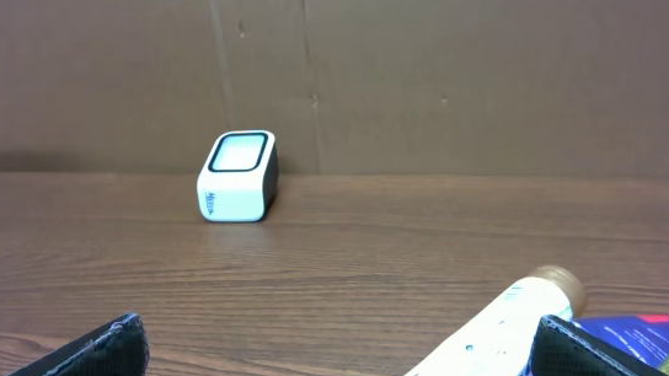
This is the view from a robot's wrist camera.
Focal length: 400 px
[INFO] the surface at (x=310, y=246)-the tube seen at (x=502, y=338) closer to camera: the tube seen at (x=502, y=338)
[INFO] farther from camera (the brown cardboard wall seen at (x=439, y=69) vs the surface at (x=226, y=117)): the surface at (x=226, y=117)
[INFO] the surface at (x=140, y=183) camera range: 68.1 centimeters
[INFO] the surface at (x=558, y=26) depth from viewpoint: 49.0 centimeters
